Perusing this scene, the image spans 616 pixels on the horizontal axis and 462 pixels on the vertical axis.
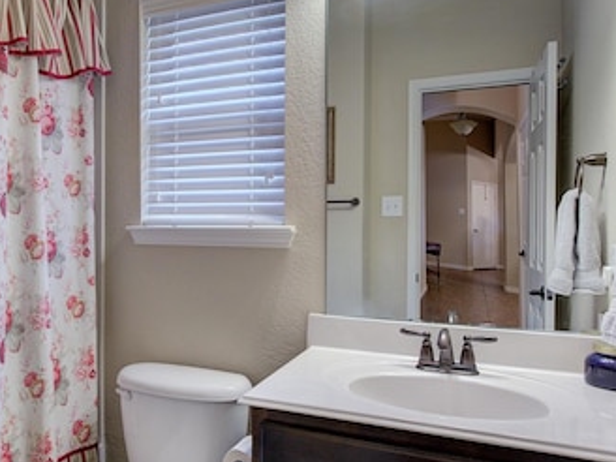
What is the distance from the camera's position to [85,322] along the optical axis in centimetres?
173

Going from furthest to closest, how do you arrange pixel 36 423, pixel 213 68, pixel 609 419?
pixel 213 68 → pixel 36 423 → pixel 609 419

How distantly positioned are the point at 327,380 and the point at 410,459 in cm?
29

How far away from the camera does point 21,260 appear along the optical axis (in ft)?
4.78

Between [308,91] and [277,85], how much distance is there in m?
0.12

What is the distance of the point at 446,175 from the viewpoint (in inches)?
63.8

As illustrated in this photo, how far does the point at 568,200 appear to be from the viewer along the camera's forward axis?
1.51 metres

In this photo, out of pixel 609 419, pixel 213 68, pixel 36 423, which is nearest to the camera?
pixel 609 419

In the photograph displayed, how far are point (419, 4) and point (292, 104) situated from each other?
0.47 meters

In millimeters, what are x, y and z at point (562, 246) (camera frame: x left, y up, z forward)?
(-664, -40, 1517)

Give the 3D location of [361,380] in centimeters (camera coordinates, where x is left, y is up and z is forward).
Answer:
(-13, -40, 139)

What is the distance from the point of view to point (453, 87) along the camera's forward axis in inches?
61.9

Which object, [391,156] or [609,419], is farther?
[391,156]

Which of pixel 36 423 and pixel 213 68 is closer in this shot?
pixel 36 423

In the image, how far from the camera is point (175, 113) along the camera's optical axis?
1799 mm

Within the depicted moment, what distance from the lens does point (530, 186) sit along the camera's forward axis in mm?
1558

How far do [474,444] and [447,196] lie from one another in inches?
30.1

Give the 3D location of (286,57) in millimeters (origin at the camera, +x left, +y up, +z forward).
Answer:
(85, 578, 1664)

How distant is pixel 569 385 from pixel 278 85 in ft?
3.86

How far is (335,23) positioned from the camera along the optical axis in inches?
64.0

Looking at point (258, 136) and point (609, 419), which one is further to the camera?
point (258, 136)

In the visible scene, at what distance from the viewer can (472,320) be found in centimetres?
157

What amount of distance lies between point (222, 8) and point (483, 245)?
117 cm
